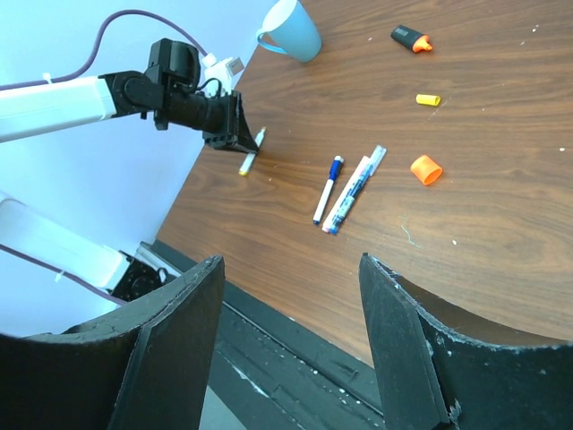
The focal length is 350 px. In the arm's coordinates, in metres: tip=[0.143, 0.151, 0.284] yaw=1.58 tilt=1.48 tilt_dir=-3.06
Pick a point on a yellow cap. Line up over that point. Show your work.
Yellow cap: pixel (423, 98)
Spot straight below the gripper: (474, 364)
Offset right in the picture ≈ 0.027 m (measured in the arm's xy plane; from this camera angle, the point appears left of the landing spot)
Offset up in the picture ≈ 0.339 m
Picture right, in the arm's axes = (cos(yaw), sin(yaw)) = (cos(1.58), sin(1.58)) = (-0.009, 1.000)
Picture up, in the arm's axes = (-sin(yaw), cos(yaw)) = (-1.000, -0.009)
Move = offset right × picture right + offset up × picture up = 0.027 × (-0.009, 1.000) + 0.339 × (-1.000, -0.009) = (-0.339, 0.024) m
Goal = tip + move = (0.143, 0.151) + (-0.339, 0.024) = (-0.196, 0.175) m
Distance to move = √((-0.339)² + 0.024²) = 0.340 m
Already lined up (within 0.02 m)? 0.340 ≥ 0.02, so no
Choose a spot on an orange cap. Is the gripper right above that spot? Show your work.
Orange cap: pixel (424, 167)
Spot straight below the gripper: (474, 364)
Offset right in the picture ≈ 0.006 m (measured in the arm's xy plane; from this camera angle, the point appears left of the landing spot)
Offset up in the picture ≈ 0.222 m
Picture right, in the arm's axes = (cos(yaw), sin(yaw)) = (cos(1.58), sin(1.58)) = (-0.009, 1.000)
Picture up, in the arm's axes = (-sin(yaw), cos(yaw)) = (-1.000, -0.009)
Move = offset right × picture right + offset up × picture up = 0.006 × (-0.009, 1.000) + 0.222 × (-1.000, -0.009) = (-0.222, 0.004) m
Goal = tip + move = (0.143, 0.151) + (-0.222, 0.004) = (-0.079, 0.155) m
Distance to move = √((-0.222)² + 0.004²) = 0.222 m
Lined up (within 0.02 m)? 0.222 ≥ 0.02, so no
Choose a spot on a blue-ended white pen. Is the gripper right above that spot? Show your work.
Blue-ended white pen: pixel (337, 165)
Spot straight below the gripper: (474, 364)
Offset right in the picture ≈ -0.114 m
Offset up in the picture ≈ 0.293 m
Picture right, in the arm's axes = (cos(yaw), sin(yaw)) = (cos(1.58), sin(1.58)) = (-0.009, 1.000)
Picture up, in the arm's axes = (-sin(yaw), cos(yaw)) = (-1.000, -0.009)
Move = offset right × picture right + offset up × picture up = -0.114 × (-0.009, 1.000) + 0.293 × (-1.000, -0.009) = (-0.292, -0.117) m
Goal = tip + move = (0.143, 0.151) + (-0.292, -0.117) = (-0.149, 0.034) m
Distance to move = √((-0.292)² + (-0.117)²) = 0.315 m
Lined up (within 0.02 m)? 0.315 ≥ 0.02, so no
